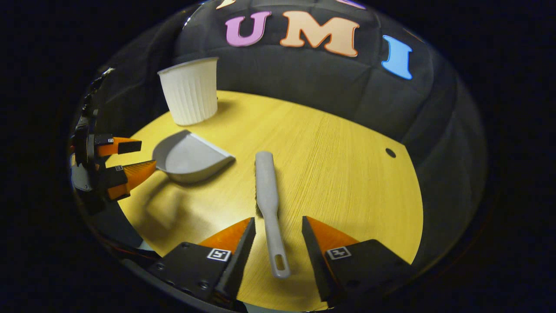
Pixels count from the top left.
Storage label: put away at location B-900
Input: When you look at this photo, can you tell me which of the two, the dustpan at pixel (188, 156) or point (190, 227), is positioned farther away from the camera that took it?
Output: the dustpan at pixel (188, 156)
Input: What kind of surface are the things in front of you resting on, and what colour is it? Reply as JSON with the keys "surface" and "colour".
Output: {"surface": "table", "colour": "yellow"}
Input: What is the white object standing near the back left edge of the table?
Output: It is a white bin with ribbed sides.
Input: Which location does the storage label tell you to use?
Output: Location B-900
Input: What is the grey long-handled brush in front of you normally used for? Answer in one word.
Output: Sweeping
